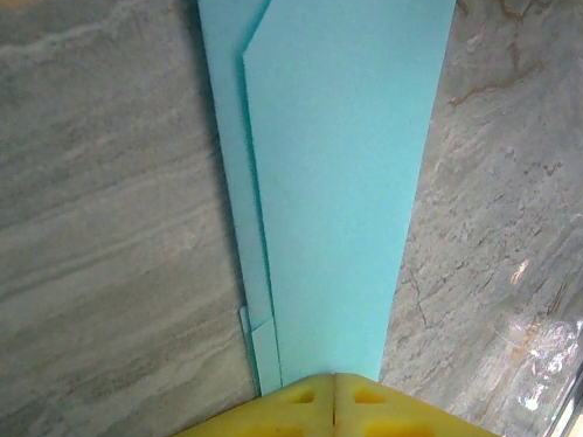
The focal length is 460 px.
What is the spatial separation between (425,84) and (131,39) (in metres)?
0.060

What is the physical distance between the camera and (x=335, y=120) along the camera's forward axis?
78mm

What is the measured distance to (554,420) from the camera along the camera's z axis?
23.9 centimetres

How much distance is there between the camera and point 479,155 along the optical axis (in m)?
0.113

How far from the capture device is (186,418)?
0.234 feet

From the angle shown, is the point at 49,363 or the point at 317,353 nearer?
the point at 49,363

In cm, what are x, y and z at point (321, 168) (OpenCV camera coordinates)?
(0.5, -0.8, 7.8)

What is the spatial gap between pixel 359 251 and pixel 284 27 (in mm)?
44

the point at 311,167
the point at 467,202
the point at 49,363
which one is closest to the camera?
the point at 49,363

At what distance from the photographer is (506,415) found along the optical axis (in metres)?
0.178

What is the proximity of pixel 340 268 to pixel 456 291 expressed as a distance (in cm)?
5.0

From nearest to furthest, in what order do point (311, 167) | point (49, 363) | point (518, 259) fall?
point (49, 363) → point (311, 167) → point (518, 259)

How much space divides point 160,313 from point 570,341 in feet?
0.750

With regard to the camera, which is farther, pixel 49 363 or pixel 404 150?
pixel 404 150

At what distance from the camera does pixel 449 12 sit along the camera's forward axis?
91mm

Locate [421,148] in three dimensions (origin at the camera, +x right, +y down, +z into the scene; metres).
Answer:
(0.028, -0.015, 0.096)

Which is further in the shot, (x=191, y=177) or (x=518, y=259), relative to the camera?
(x=518, y=259)

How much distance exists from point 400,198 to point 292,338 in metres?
0.036

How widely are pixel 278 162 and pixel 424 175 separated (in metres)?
0.041

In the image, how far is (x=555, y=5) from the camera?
4.82 inches

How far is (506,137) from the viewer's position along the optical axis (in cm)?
12.1

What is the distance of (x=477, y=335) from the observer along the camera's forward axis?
139 mm

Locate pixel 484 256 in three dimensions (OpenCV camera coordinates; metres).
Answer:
(0.056, 0.011, 0.129)
